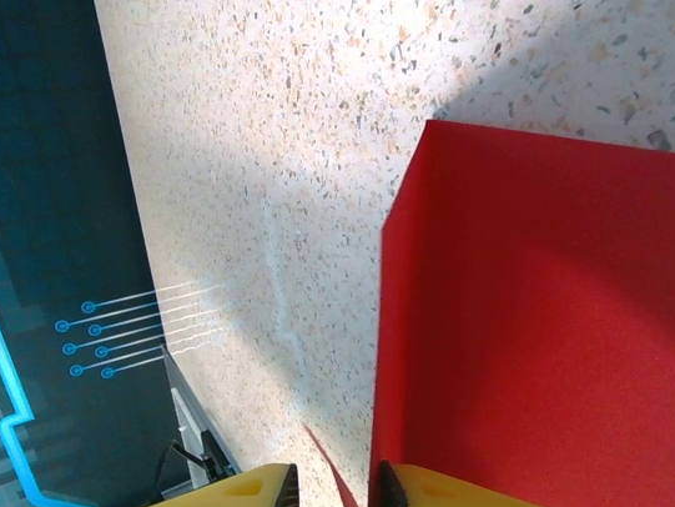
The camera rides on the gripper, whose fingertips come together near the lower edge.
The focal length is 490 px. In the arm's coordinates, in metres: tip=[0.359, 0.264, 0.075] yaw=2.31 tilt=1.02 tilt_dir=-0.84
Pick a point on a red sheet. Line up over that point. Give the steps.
Red sheet: at (553, 344)
Going straight down, the gripper lands at: (541, 388)
Gap right in the picture ≈ 0.000 m
Gap up in the picture ≈ 0.012 m
Picture right, in the arm's axes = (cos(yaw), sin(yaw)) = (cos(2.31), sin(2.31)) = (-0.674, 0.739)
Picture up, in the arm's axes = (-sin(yaw), cos(yaw)) = (-0.739, -0.674)
Move = gap right × picture right + gap up × picture up = 0.000 × (-0.674, 0.739) + 0.012 × (-0.739, -0.674) = (-0.009, -0.008) m
New position = tip + move = (0.359, 0.264) + (-0.009, -0.008) = (0.350, 0.256) m
Length of the move = √((-0.009)² + (-0.008)²) = 0.012 m
Lined up already (within 0.02 m)? 0.012 < 0.02, so yes
